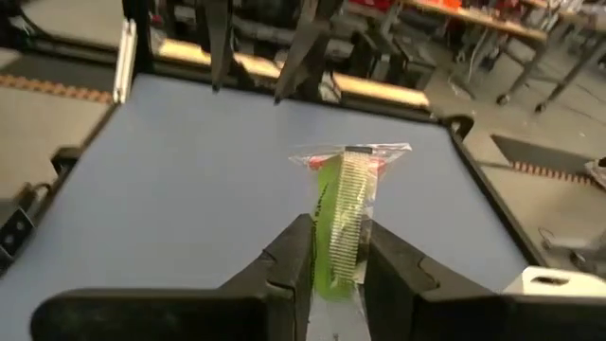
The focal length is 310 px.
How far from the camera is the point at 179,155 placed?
495 millimetres

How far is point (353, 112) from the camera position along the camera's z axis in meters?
0.730

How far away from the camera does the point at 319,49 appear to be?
0.887 ft

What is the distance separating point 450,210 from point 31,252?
2.007 feet

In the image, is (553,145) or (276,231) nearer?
(276,231)

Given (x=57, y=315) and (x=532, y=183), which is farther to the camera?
(x=532, y=183)

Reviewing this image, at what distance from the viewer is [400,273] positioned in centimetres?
6.6

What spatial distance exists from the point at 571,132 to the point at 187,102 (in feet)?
13.153

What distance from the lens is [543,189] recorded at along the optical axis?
2.265 metres

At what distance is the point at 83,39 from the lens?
65.1 centimetres

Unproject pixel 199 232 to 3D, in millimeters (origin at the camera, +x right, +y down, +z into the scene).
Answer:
(-141, 80, 405)

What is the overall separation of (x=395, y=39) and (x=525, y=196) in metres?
1.527

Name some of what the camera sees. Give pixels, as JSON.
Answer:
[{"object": "clear crimped wrapper", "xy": [343, 217]}]

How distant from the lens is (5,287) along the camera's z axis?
0.308 metres

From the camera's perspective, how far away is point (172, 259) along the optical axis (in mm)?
371

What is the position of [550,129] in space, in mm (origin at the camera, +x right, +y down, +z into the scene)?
(2533, -442, 3143)

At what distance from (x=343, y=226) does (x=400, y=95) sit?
32.57 inches

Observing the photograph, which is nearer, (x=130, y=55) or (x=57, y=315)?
(x=57, y=315)
